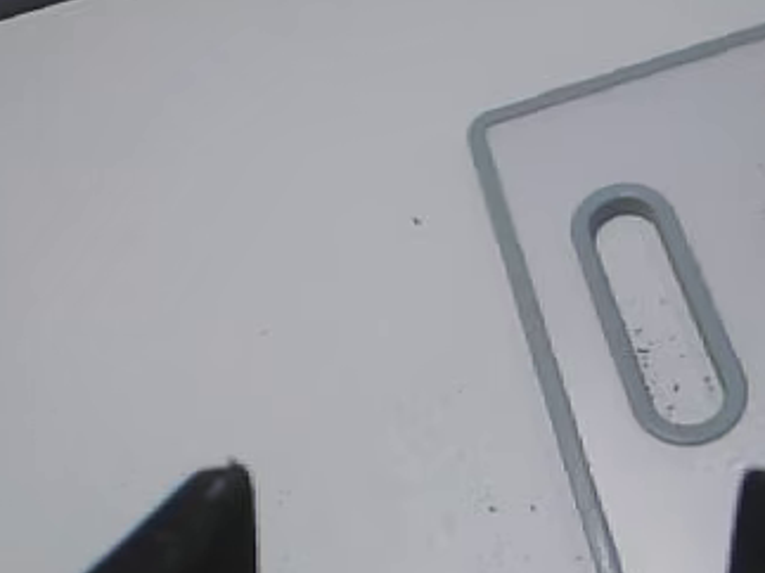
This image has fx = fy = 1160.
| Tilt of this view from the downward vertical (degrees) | 35° |
